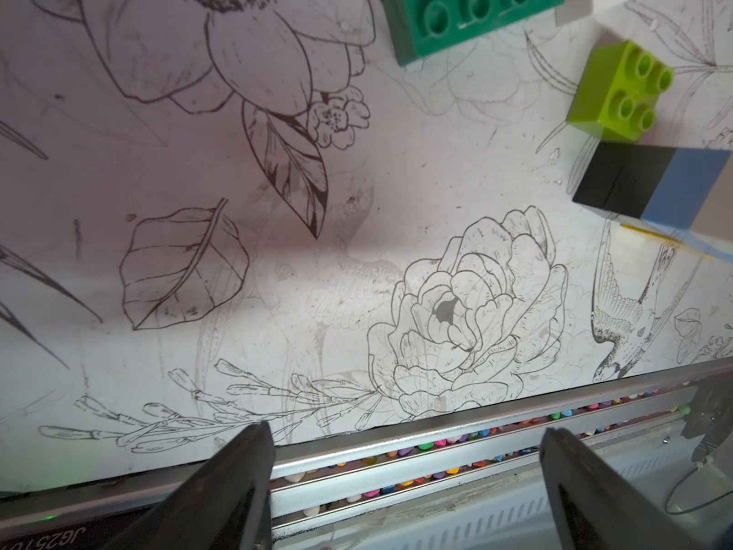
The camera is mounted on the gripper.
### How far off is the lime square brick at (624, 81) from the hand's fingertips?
Approx. 0.165 m

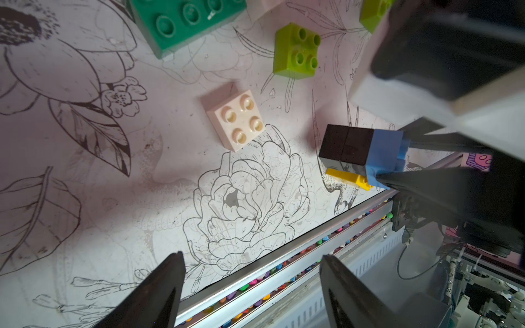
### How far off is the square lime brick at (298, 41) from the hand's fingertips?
Approx. 0.149 m

